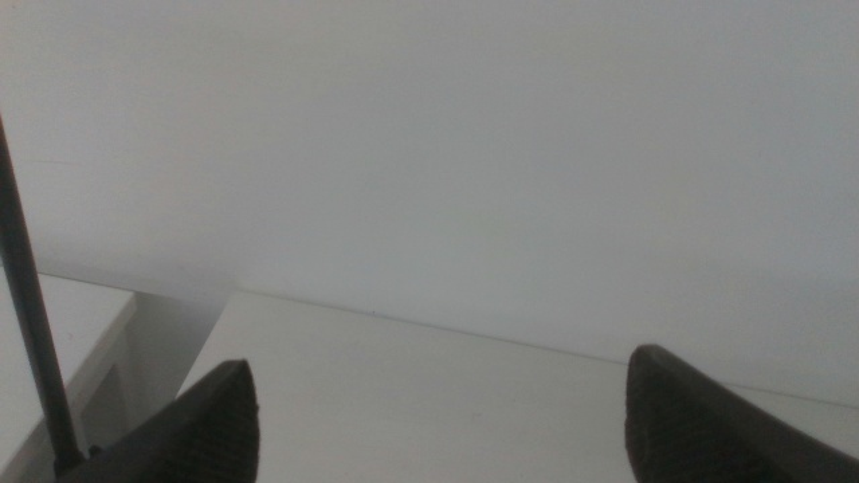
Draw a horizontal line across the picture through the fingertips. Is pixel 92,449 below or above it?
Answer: below
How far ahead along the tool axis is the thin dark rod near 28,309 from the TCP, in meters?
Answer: 0.240 m
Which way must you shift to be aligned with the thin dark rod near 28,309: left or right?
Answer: left
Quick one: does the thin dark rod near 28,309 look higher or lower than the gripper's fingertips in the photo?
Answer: higher
